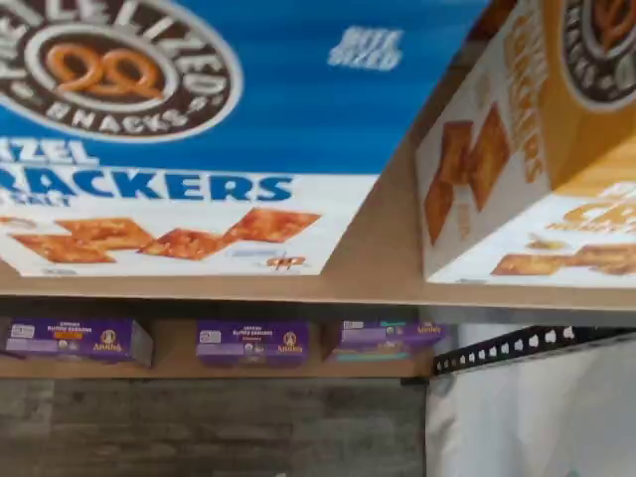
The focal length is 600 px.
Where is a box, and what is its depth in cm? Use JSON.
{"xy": [229, 343], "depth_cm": 73.5}
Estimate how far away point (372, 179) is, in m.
0.182
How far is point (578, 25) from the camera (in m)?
0.168
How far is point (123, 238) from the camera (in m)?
0.227
